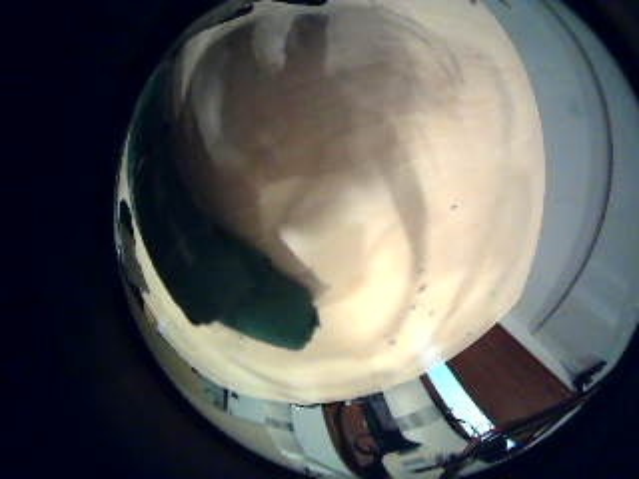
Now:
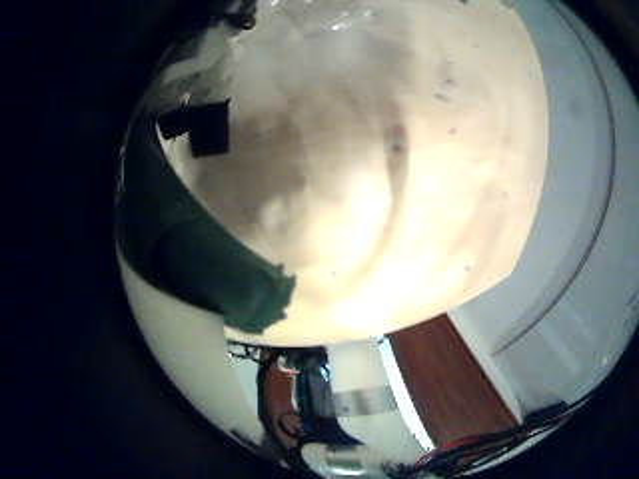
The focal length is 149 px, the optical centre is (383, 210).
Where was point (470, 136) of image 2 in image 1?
[453, 298]
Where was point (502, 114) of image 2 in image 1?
[490, 249]
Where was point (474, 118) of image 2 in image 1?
[456, 286]
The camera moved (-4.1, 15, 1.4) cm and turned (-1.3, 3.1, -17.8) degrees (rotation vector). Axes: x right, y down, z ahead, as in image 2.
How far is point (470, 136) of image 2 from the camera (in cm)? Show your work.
Match in image 1: (453, 298)
Lens distortion: too large to triangulate
Estimated depth ≈ 10.4 cm
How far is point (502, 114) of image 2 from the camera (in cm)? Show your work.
Match in image 1: (490, 249)
Lens distortion: too large to triangulate
Estimated depth ≈ 10.3 cm
